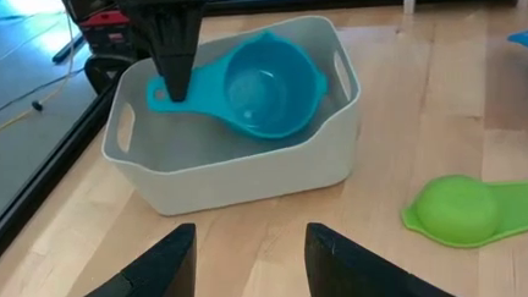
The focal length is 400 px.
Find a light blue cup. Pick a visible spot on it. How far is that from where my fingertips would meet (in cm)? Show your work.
Where the fingertips would meet: at (249, 239), depth ≈ 11.0 cm
Light blue cup: at (259, 84), depth ≈ 34.3 cm
Ahead = object depth - fingertip depth = 34.3 - 11.0 = 23.3 cm
Right of the fingertips ≈ 3.0 cm
Down from the fingertips ≈ -9.3 cm
Total distance = √(ahead² + right² + down²) = √(23.3² + 3.0² + (-9.3)²) = 25.3 cm
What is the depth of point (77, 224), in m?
0.38
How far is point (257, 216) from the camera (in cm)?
32.5
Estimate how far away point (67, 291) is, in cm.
33.1
